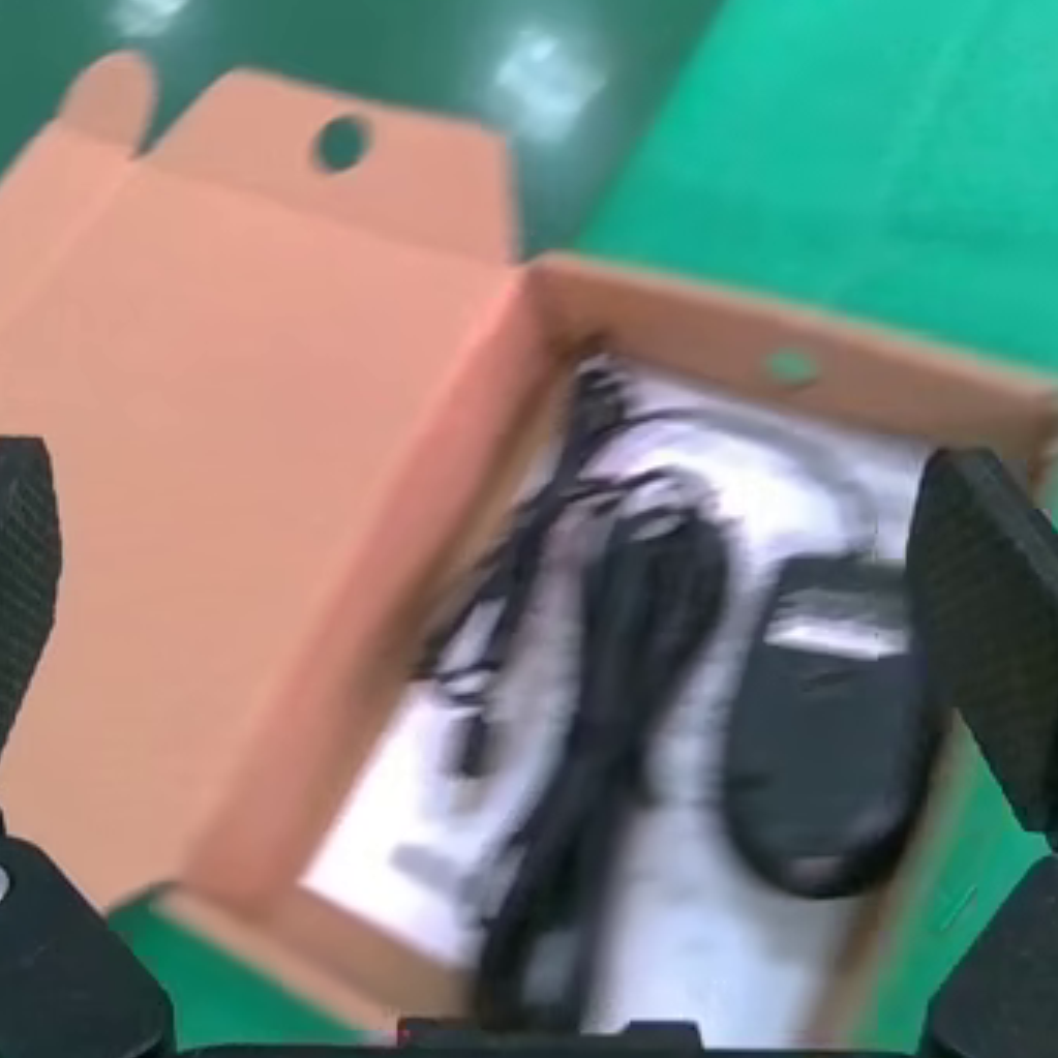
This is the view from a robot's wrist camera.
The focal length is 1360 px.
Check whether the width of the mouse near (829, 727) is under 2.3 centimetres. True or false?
false
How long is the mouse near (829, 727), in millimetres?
About 92 millimetres, I think.
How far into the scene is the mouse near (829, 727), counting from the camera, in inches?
About 13.8 inches.
